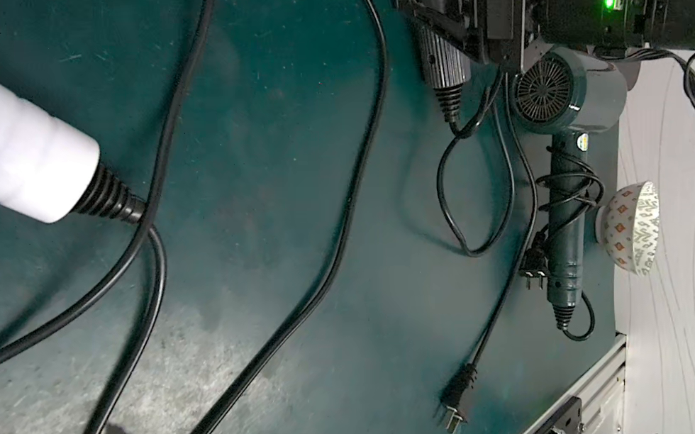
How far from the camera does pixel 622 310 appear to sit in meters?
0.745

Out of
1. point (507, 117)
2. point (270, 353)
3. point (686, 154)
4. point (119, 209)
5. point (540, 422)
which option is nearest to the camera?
point (119, 209)

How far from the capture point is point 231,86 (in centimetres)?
24.6

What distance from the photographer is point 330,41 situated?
28.5 centimetres

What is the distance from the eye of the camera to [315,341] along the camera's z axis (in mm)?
298

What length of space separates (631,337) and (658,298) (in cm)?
7.6

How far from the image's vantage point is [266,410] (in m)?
0.278

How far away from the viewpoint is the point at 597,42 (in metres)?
0.232

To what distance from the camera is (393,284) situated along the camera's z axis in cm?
34.3

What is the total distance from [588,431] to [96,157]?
696 millimetres

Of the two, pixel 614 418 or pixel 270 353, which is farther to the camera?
pixel 614 418

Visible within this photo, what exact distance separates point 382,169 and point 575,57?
0.692ft

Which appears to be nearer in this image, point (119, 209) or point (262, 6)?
point (119, 209)

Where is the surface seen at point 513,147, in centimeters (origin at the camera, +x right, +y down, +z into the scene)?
(16.2, -6.4, 45.0)

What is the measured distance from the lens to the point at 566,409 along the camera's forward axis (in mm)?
570

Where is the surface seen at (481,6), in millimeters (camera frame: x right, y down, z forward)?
(74, -108, 254)

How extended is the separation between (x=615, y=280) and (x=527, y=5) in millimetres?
642

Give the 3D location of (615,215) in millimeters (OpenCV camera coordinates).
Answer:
(341, -2, 582)

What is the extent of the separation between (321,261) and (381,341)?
83mm

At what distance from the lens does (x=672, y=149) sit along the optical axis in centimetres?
66.8

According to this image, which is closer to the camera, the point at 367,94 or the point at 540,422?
the point at 367,94

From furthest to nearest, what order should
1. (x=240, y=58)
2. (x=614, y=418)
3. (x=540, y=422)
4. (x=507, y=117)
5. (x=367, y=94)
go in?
(x=614, y=418)
(x=540, y=422)
(x=507, y=117)
(x=367, y=94)
(x=240, y=58)

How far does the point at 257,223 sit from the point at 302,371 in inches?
3.62
